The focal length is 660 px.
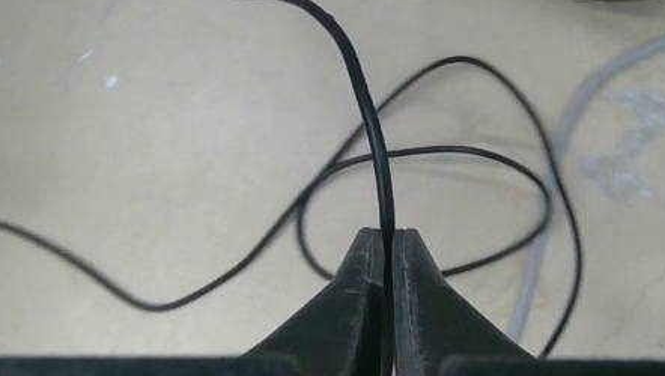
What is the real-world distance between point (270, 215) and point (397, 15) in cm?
12.5

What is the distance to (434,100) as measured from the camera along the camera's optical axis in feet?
1.10

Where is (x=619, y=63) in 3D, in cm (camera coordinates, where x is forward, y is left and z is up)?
(31.6, -14.5, 6.3)

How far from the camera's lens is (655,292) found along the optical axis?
1.014 ft

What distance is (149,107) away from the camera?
0.36m

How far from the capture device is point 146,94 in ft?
1.20

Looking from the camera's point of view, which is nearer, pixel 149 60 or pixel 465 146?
pixel 465 146

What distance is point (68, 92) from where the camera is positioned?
37.5 centimetres

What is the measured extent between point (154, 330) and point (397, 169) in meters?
0.16

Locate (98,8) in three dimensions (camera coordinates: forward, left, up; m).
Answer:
(0.373, 0.129, 0.100)

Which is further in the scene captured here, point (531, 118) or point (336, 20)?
point (336, 20)

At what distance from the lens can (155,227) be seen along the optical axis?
362mm

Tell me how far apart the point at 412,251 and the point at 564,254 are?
0.721 ft

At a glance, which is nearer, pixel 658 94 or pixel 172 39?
pixel 658 94

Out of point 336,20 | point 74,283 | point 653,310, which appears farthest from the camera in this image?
point 74,283

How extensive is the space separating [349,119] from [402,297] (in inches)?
9.73

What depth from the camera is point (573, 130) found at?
1.049 ft

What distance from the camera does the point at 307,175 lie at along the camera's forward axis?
0.35 meters

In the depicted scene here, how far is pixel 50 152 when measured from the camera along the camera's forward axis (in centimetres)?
37.6

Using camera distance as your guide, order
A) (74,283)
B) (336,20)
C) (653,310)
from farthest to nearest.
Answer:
(74,283), (336,20), (653,310)

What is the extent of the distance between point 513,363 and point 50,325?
38.1 cm

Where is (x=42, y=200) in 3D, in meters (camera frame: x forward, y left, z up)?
(0.376, 0.158, -0.007)

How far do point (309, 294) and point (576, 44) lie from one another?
0.19 metres
